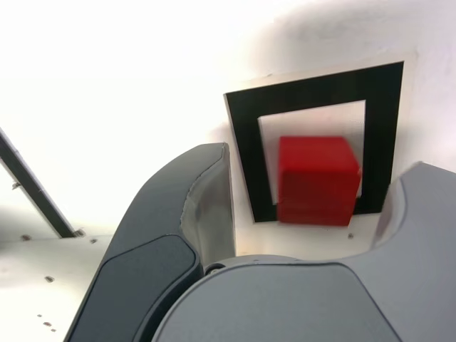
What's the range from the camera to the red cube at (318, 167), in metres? 0.145 metres
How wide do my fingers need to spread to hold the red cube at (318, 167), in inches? 1.6 inches
